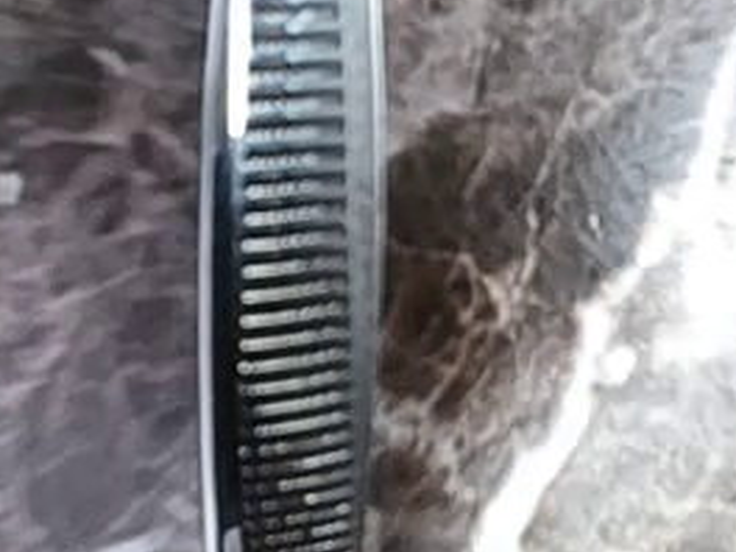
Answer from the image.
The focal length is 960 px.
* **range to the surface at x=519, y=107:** 3.2 in.
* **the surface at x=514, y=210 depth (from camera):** 3.4 in.
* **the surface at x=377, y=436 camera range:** 3.8 in.
